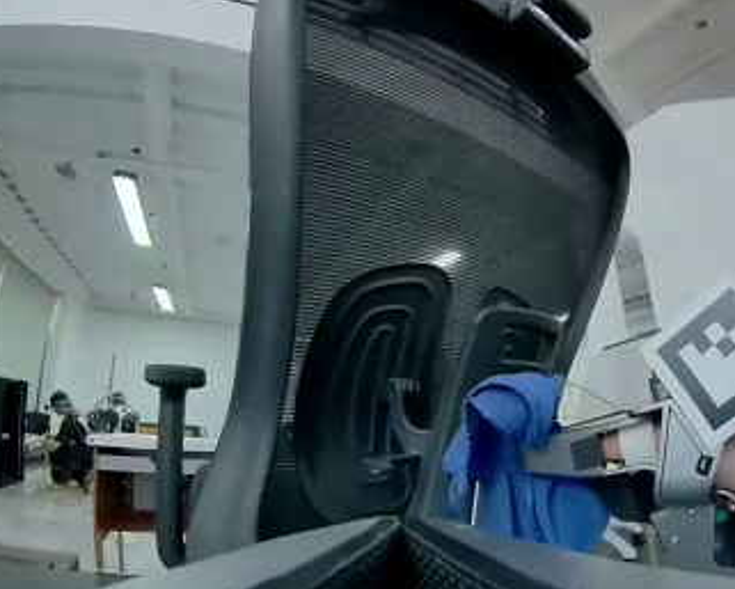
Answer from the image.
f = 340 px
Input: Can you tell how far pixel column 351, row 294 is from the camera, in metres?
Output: 0.299 metres
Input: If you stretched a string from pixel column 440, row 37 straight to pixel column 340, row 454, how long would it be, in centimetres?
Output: 40.8 centimetres
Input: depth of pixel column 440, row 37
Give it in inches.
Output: 11.8 inches
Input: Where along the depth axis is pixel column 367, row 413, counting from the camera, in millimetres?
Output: 310 millimetres
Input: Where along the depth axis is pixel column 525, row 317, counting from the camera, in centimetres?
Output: 25.7 centimetres
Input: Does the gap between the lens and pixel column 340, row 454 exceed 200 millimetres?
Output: yes
